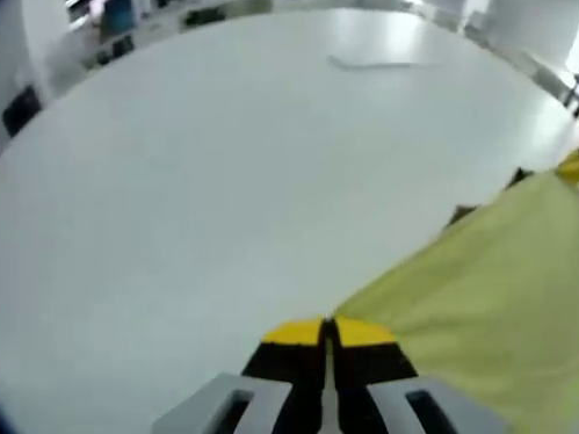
Give the depth of pixel (512, 230) relative to the camera. A rough figure will do. Spell it out.
fourteen centimetres
Does the pale yellow cloth garment at (502, 313) fall at a range of less than 5.2 centimetres from the camera?
no
Depth reading at pixel (234, 55)? A rough figure will do. Spell it out.
thirty-six centimetres
